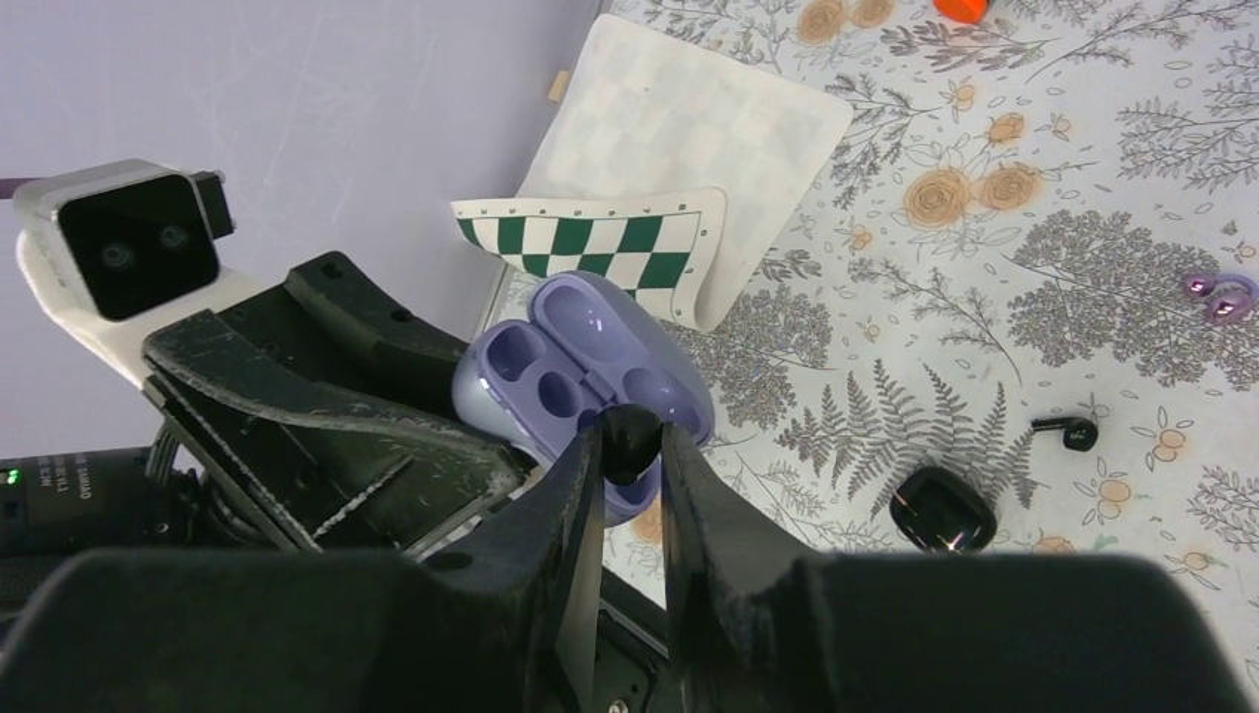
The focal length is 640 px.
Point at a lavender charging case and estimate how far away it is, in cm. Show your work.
Position in the image: (570, 363)
Edge pixels: (523, 449), (661, 329)
Span in pixels = √((661 - 523)² + (449 - 329)²) = 183 px
True span ≈ 4.9 cm
Depth = focal length · true span / span in pixels = 640 · 4.9 / 183 = 17.1 cm
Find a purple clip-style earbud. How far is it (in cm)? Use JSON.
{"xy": [1230, 305], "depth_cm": 30.3}
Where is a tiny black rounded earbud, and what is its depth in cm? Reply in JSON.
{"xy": [1077, 430], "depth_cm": 33.7}
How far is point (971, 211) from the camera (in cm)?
39.6
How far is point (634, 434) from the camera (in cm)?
14.4
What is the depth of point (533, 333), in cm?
17.0
